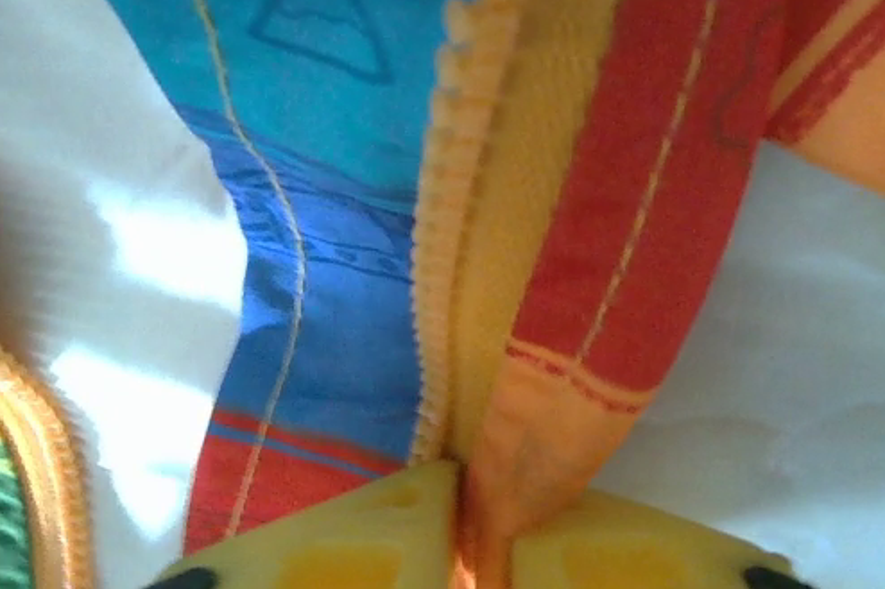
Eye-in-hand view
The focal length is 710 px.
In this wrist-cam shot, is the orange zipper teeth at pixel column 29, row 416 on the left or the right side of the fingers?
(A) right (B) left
B

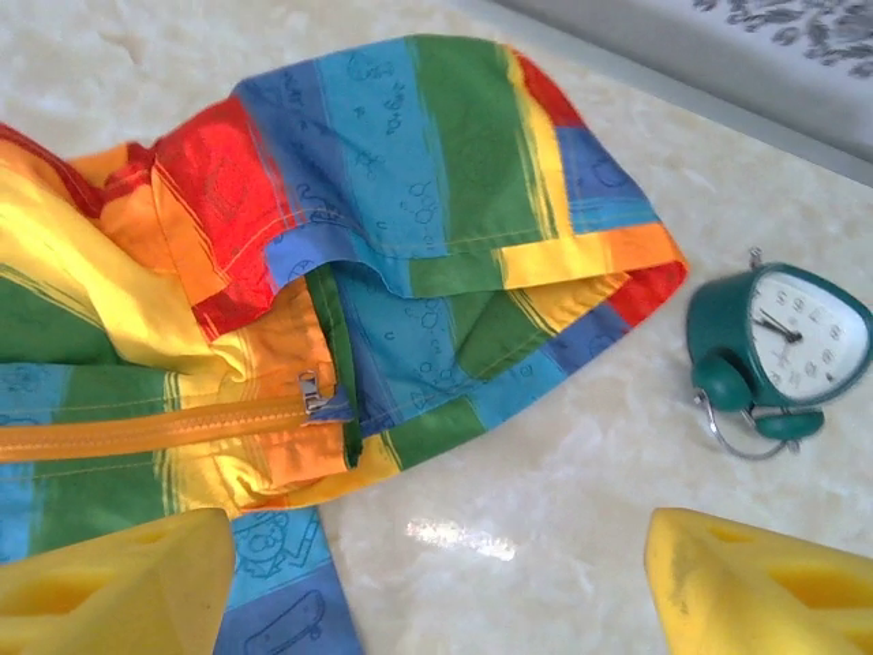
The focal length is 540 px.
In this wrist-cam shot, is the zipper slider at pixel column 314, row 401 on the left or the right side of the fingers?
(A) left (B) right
A

